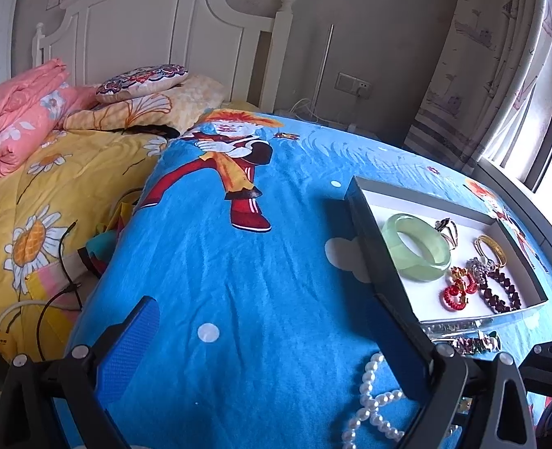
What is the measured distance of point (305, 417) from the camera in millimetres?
104

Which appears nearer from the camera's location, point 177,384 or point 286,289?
point 177,384

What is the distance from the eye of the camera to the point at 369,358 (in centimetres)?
13.7

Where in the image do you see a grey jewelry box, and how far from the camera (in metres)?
(370, 237), 0.201 metres

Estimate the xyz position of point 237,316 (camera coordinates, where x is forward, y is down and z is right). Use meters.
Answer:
(0.144, 0.055, -0.023)

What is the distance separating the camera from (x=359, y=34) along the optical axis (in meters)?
0.853

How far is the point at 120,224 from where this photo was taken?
0.889 feet

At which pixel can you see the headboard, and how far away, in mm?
(166, 28), 810 mm

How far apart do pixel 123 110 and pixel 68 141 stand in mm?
218

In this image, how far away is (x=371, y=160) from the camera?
39.4 cm

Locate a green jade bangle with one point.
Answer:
(417,247)

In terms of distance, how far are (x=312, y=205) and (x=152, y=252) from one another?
0.156 m

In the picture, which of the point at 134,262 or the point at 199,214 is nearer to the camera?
the point at 134,262

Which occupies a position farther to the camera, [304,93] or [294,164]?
[304,93]

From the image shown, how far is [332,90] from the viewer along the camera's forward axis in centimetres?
103.9

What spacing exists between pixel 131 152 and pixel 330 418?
703 millimetres

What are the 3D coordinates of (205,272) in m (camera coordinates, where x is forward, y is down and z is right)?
(0.164, 0.032, -0.047)

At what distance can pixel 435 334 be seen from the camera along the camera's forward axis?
14.1 centimetres

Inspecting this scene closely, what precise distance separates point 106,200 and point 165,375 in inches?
16.82

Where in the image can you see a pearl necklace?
(372, 409)

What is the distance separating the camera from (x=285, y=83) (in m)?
1.026
